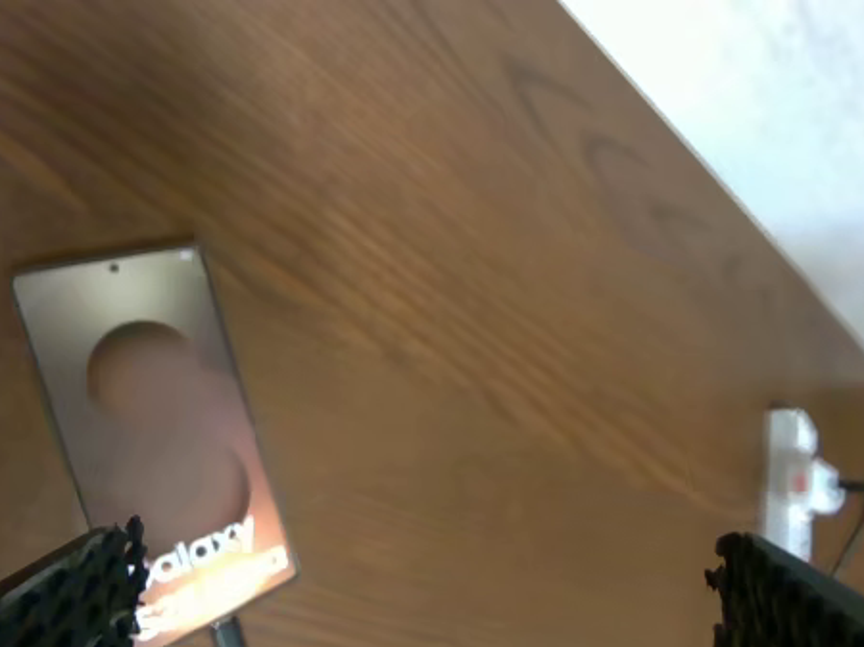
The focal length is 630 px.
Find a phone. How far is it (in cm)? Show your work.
Location: (121, 319)
Endpoints: (102, 257), (214, 621)
Apparent size = sqrt((214 - 102)^2 + (621 - 257)^2) = 381 px
Real size ≈ 16.1 cm
Depth = focal length * real size / apparent size = 630 * 16.1 / 381 = 26.6 cm
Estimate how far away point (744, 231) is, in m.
0.71
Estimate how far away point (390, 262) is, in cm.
36.6
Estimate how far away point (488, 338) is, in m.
0.41
